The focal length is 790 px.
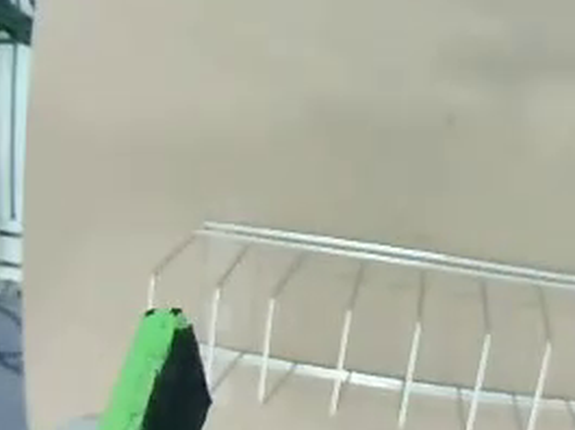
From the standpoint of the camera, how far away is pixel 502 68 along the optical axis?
474mm

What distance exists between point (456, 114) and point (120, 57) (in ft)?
0.778

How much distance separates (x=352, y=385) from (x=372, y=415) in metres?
0.026

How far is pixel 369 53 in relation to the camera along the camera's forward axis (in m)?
0.495

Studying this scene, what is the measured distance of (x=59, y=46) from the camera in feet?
1.816

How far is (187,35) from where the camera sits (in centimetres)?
52.6

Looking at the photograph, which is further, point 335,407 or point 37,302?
point 37,302

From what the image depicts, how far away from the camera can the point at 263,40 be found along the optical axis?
1.681 ft

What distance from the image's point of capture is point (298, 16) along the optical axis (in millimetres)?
504

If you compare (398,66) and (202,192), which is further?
(202,192)

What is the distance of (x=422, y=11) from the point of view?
0.482 meters

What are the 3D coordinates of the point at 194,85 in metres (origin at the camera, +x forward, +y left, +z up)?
(0.530, 0.065, 0.086)

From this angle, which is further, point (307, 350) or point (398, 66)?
point (307, 350)

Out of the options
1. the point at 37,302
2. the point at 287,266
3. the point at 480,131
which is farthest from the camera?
the point at 37,302

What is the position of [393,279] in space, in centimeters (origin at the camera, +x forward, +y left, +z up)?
(51.6, -6.9, -4.3)

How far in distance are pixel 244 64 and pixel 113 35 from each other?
10.0 cm

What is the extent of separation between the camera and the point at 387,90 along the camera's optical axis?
496 millimetres

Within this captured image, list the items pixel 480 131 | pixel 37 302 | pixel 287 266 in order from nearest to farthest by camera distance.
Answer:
pixel 480 131 → pixel 287 266 → pixel 37 302

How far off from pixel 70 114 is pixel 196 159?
10.4 cm

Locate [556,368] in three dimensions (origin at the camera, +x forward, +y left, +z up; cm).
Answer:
(49.8, -17.6, -10.5)

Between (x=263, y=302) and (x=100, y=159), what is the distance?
15.4 centimetres

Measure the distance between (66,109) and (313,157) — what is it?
0.188 m

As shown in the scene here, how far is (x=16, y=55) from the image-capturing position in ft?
2.286
